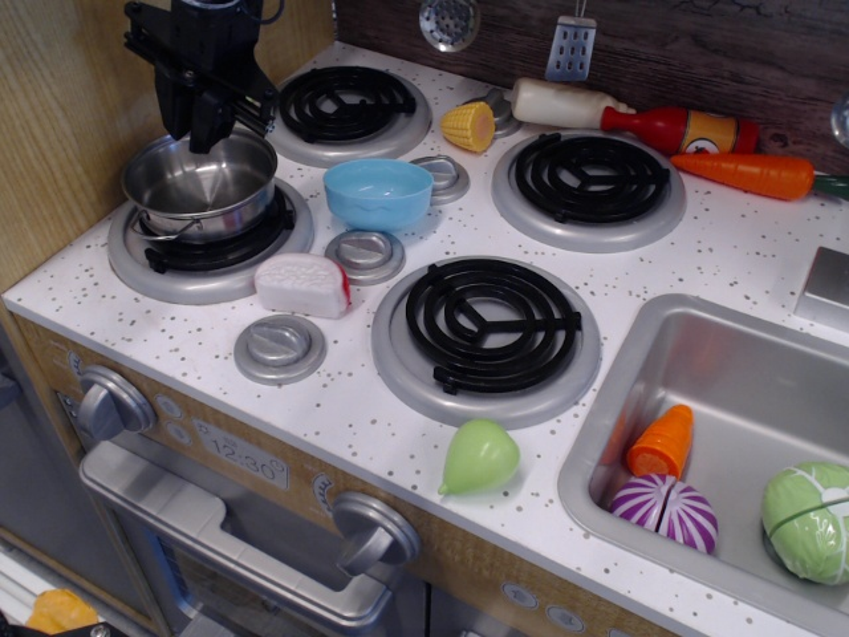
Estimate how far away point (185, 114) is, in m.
0.50
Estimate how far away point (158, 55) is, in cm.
46.2
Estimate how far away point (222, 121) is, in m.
0.47
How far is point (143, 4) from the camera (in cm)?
45.9
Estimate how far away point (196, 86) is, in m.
0.47
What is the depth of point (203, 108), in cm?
46.4
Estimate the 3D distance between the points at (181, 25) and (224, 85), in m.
0.04
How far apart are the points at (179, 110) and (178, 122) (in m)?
0.01
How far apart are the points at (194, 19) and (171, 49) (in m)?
0.03
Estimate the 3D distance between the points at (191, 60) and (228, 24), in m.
0.03
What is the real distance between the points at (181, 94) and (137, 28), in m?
0.04
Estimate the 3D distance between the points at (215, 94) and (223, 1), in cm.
6.3
